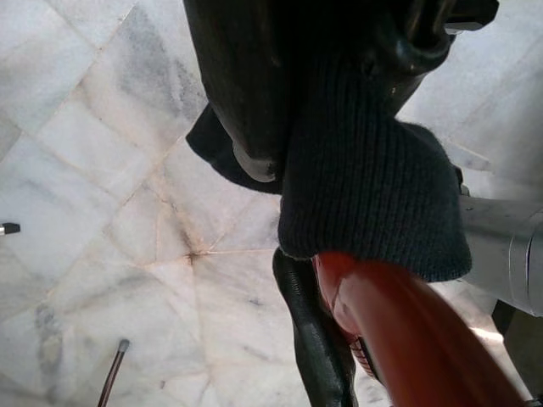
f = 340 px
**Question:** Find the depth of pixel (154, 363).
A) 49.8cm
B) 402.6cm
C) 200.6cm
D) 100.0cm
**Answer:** D) 100.0cm

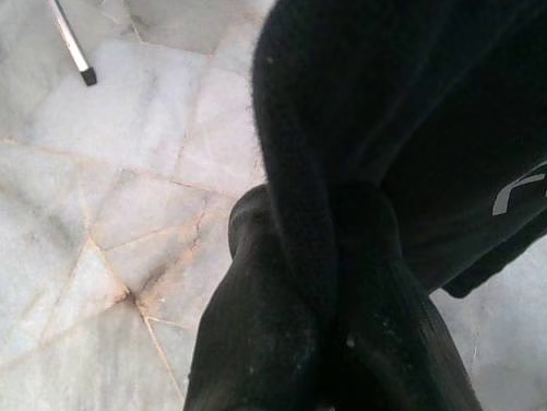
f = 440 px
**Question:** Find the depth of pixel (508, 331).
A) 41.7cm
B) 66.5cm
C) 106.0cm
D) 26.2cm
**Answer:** B) 66.5cm

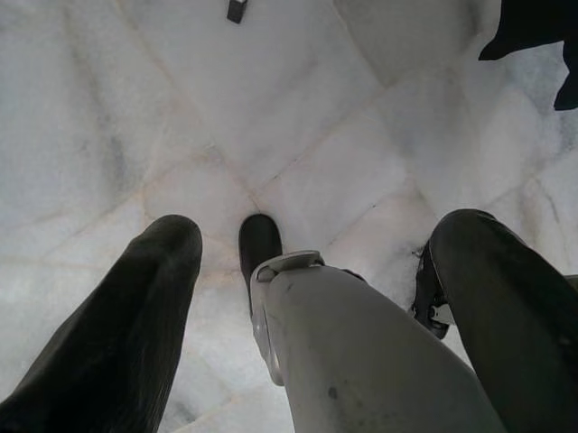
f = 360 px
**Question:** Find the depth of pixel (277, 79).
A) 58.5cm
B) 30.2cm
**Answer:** A) 58.5cm

